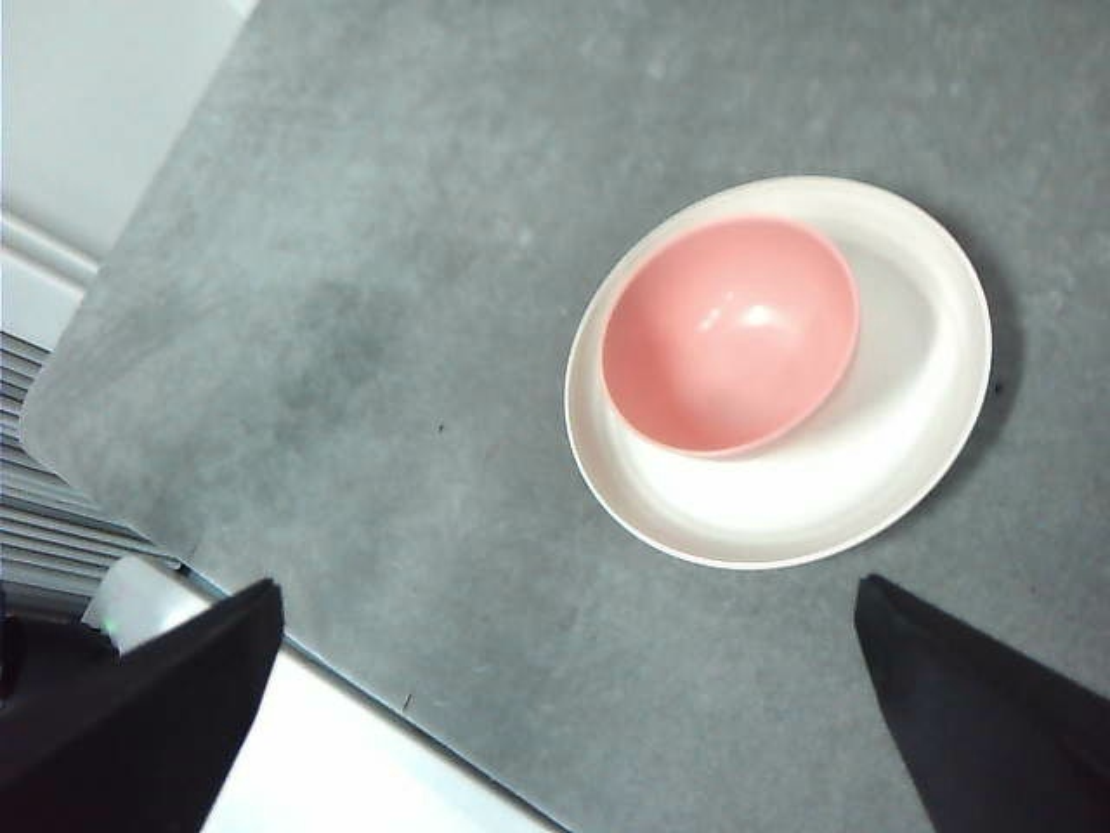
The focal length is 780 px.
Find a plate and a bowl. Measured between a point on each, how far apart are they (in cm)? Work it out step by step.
Plate: at (795, 502), depth ≈ 36.0 cm
Bowl: at (734, 325), depth ≈ 40.7 cm
Gap across the image ≈ 8.9 cm
Depth gap = 40.7 - 36.0 = 4.7 cm
Total distance = √(gap across the image² + depth gap²) = √(8.9² + 4.7²) = 10.1 cm
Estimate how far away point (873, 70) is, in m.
0.427
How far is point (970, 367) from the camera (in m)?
0.331
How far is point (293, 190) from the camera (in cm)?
64.2
